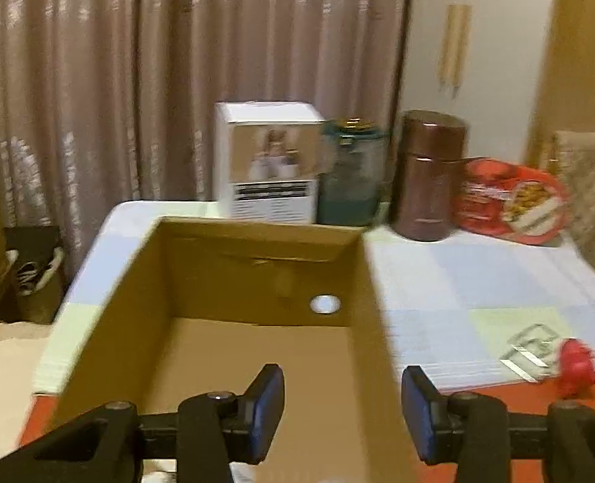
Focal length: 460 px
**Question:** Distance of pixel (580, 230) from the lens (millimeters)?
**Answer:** 814

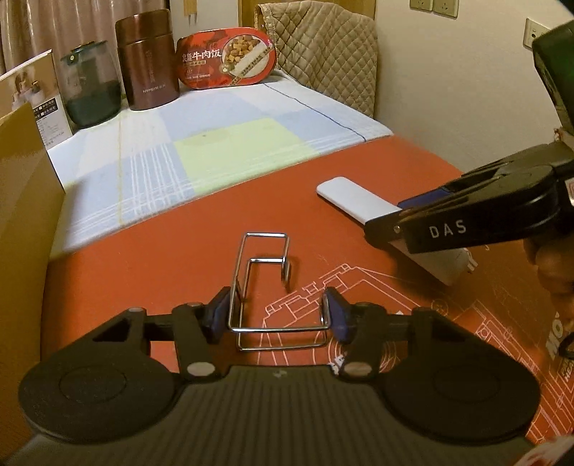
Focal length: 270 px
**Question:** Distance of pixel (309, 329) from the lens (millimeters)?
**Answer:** 148

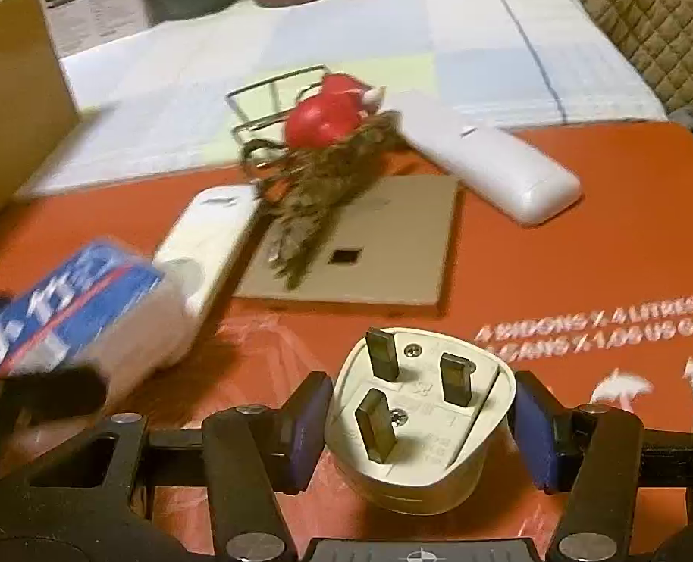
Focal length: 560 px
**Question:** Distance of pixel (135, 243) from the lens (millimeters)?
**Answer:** 298

